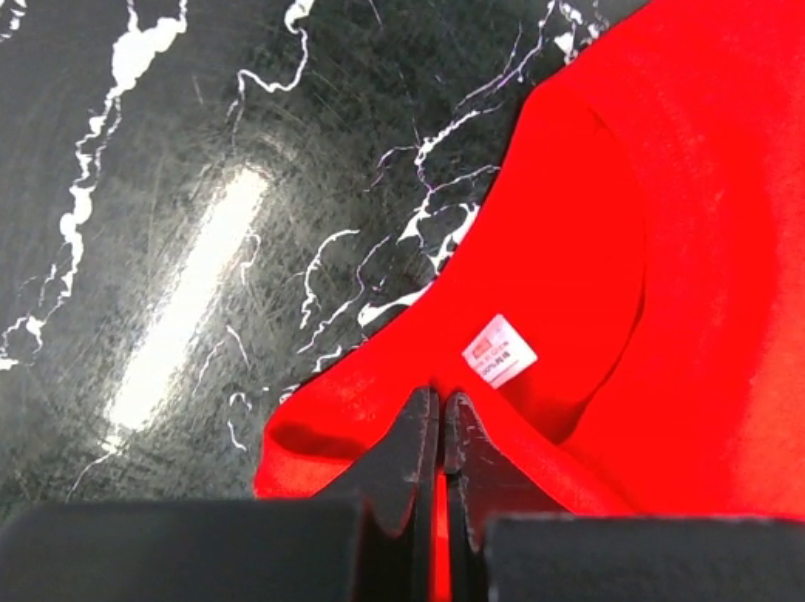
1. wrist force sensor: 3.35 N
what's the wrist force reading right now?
The wrist force sensor reads 3.35 N.
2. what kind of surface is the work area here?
Dark, shiny marble-look surface with white veins
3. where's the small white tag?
The white tag is on the red fabric, just beyond the gripper tips.
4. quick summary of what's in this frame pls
A dark gripper reaches toward a piece of red fabric with a small white tag, lying on a black surface with white veining.
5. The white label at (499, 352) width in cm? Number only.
1.9
